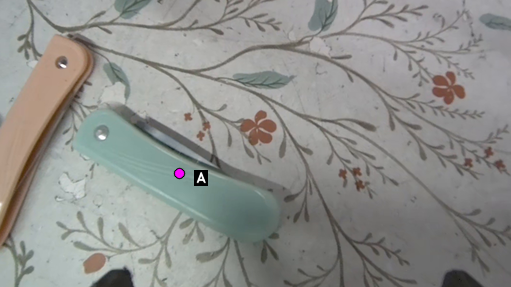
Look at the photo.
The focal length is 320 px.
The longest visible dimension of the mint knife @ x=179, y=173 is 99 millimeters.
